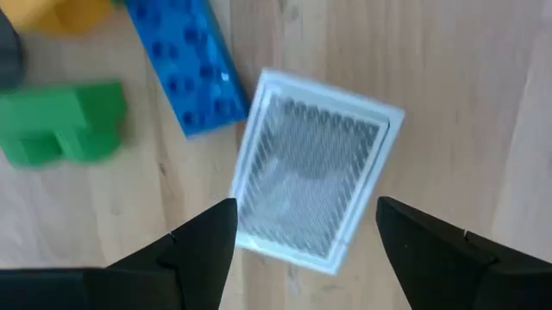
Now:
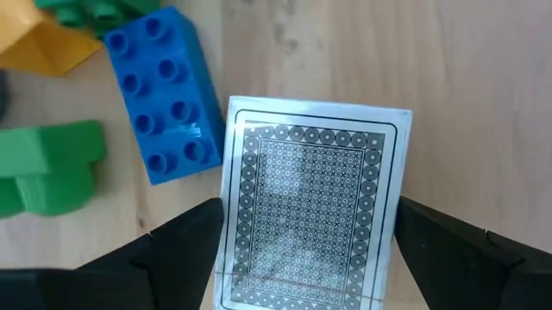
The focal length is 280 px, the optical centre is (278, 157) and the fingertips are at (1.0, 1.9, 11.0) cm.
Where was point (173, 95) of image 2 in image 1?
[199, 59]
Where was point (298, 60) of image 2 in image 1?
[299, 28]
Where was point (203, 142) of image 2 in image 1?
[226, 100]
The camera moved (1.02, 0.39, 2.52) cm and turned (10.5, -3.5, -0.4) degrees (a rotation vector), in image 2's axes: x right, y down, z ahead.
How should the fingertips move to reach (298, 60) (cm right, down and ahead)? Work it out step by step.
Match in image 1: (299, 28)
Lens distortion: small
With the camera's turn undone = (299, 28) rotated by (-10.5, 3.5, 0.4) degrees = (315, 86)
Disparity in y = 86 − 60 = 26 px
Pixels from centre = 86 − 157 = -71 px
Depth = (focal length × move down − pixels from centre × move ahead) ÷ disparity = (280 × 0.39 − (-71) × 2.52) ÷ 26 = (109.2 − (-178.92)) ÷ 26 = 288.12 ÷ 26 = 11.1 cm
Right of the camera = (x − centre x) × depth ÷ focal length = (298 − 278) × 11.1 ÷ 280 = 0.8 cm
Down from the camera = (y − centre y) × depth ÷ focal length = (60 − 157) × 11.1 ÷ 280 = -3.8 cm
Offset = (right, down, depth) − fingertips = (0.8, -3.8, 11.1) − (1.0, 1.9, 11.0) = (-0.2, -5.7, 0.1) cm
Is that point where the fingertips would close? no
